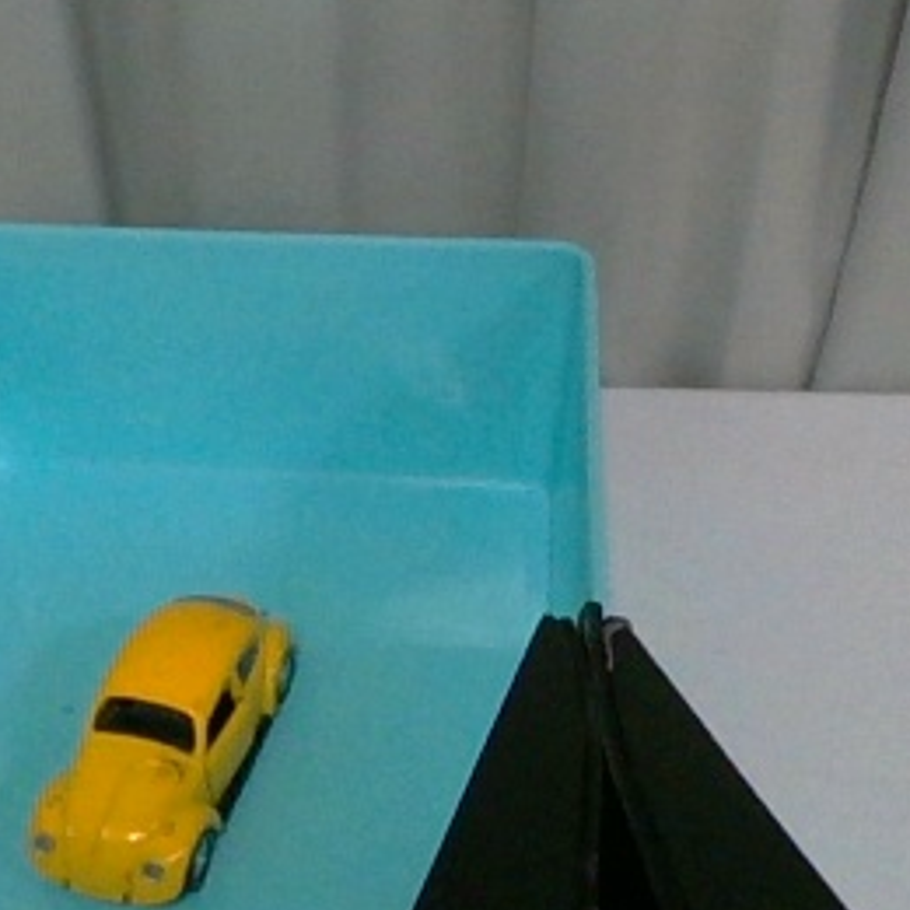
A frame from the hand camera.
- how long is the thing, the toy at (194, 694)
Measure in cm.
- 9.0 cm.
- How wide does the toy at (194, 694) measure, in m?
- 0.044 m.
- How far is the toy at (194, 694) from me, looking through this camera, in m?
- 0.386 m.
